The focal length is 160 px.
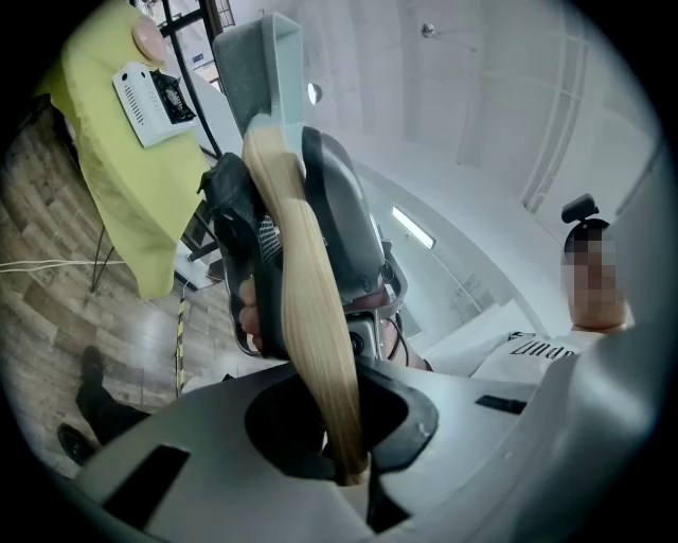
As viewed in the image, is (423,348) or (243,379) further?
(423,348)

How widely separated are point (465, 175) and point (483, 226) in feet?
3.706

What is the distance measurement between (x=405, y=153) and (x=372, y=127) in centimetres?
182.5

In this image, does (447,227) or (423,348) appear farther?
(423,348)

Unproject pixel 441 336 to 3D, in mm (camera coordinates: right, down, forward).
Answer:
(1791, 1160, 2407)

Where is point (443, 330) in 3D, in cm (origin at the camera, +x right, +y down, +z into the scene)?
(186.3, 106.8, 246.4)

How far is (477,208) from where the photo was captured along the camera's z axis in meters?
1.216

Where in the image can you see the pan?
(266, 63)

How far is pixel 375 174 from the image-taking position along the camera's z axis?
1.899 m

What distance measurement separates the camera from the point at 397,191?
5.362ft

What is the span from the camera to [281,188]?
6.7 cm

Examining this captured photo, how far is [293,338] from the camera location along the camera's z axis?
7.4 centimetres

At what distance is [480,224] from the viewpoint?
1097 millimetres

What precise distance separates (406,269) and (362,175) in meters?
1.983

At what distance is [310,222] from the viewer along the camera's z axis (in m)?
0.081

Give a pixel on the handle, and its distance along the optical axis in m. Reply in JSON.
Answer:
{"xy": [306, 319], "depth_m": 0.074}

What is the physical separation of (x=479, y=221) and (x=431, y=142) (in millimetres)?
2128

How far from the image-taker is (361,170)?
2163 millimetres

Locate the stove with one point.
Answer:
(148, 89)

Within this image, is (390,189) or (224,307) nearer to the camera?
(224,307)
